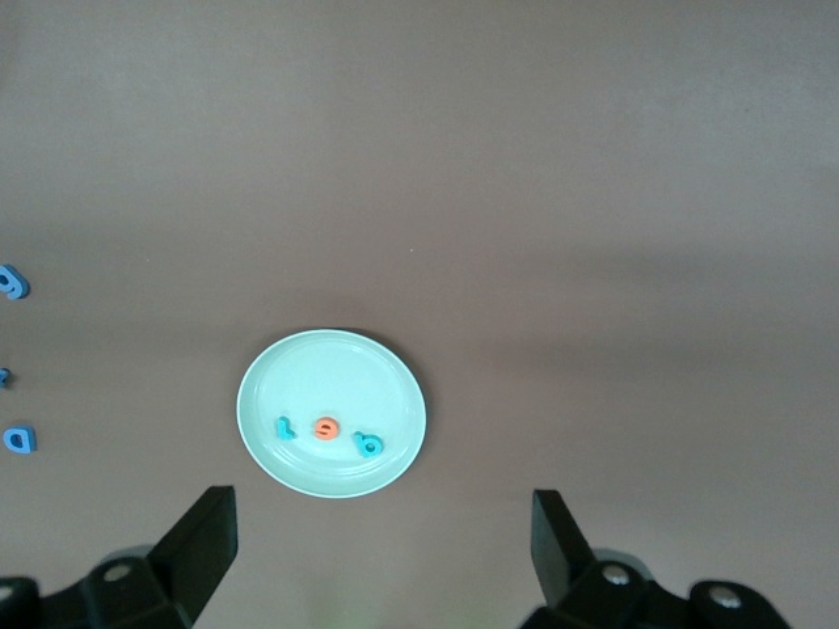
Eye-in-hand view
<question>Tell me how wide the blue plate is. Use metres. A rough figure will do. Tell me briefly.</question>
<answer>About 0.20 meters.</answer>
